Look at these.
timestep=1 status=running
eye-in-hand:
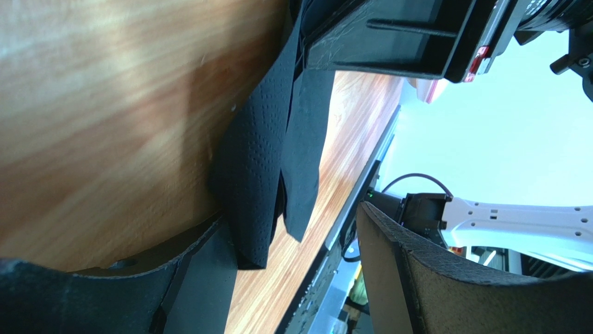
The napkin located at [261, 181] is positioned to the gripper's left.
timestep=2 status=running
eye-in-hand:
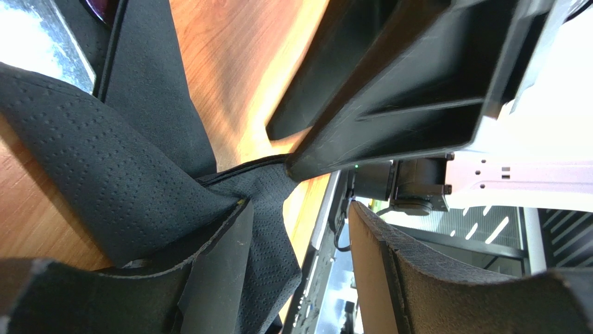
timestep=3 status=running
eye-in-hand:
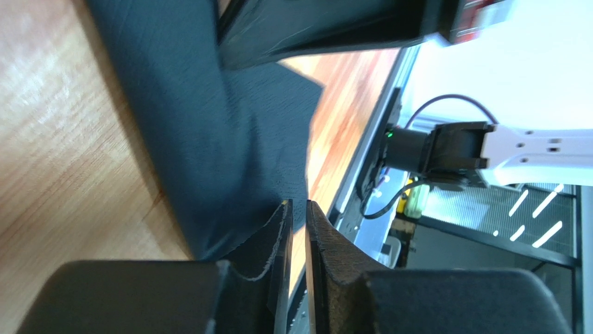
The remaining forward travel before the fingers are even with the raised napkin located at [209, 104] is 0.014 m.
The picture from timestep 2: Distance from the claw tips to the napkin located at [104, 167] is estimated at 0.090 m.
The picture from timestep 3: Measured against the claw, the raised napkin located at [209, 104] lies left.
